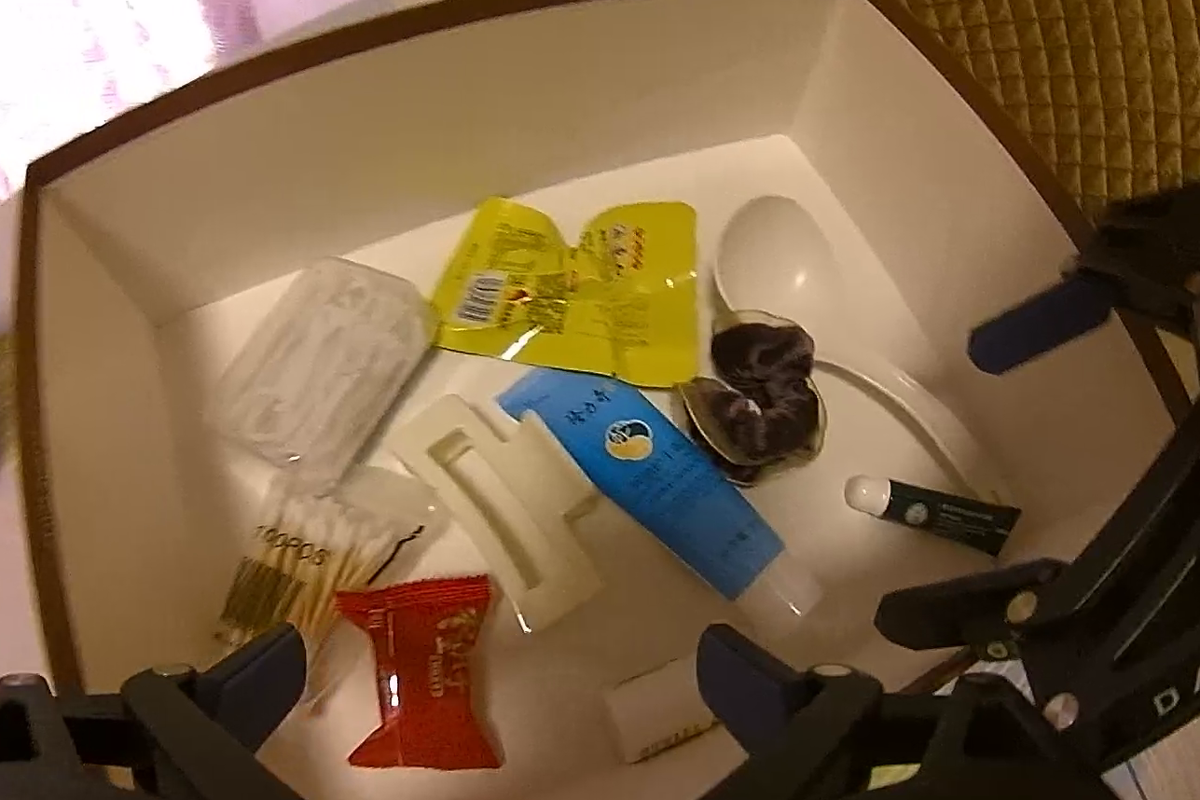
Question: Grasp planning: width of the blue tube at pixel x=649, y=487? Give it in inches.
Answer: Approximately 1.5 in

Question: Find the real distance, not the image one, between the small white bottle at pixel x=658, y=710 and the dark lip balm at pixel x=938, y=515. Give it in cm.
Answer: Approximately 14.2 cm

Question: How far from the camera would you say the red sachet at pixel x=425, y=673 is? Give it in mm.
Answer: Approximately 214 mm

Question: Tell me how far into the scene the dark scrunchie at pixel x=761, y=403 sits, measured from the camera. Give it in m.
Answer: Approximately 0.241 m

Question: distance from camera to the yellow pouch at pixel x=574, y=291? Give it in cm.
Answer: Approximately 27.1 cm

